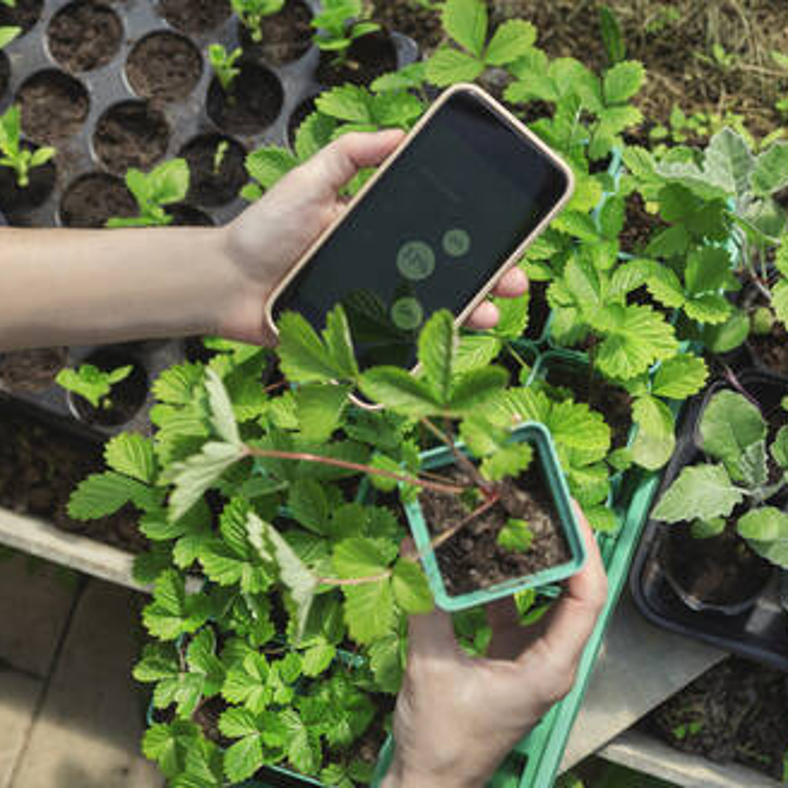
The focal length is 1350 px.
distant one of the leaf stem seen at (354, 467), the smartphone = The smartphone.
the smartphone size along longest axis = 0.156 meters.
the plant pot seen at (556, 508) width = 0.083 meters.
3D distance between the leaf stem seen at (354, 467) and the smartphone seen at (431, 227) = 0.172 meters.
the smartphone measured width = 0.087 meters.
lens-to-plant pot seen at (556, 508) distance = 0.668 meters.
